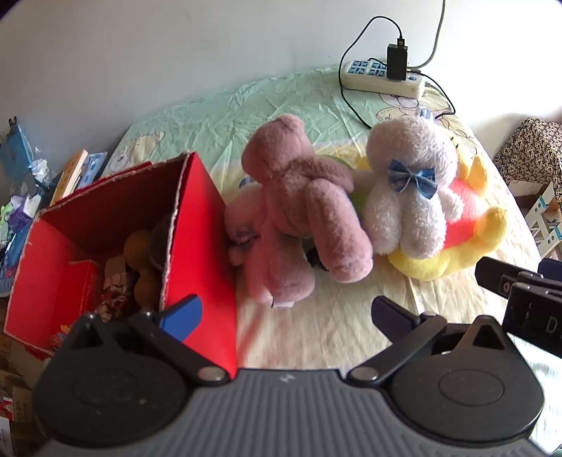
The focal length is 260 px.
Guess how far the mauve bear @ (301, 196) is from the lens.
It's roughly 18.6cm from the lens.
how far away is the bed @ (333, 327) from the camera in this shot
It's 24.4cm away.
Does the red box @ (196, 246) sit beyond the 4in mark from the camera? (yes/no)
Yes
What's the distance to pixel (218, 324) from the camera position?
Close to 21.5cm.
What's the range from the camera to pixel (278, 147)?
19.0cm from the camera.
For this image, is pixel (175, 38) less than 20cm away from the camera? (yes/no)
No
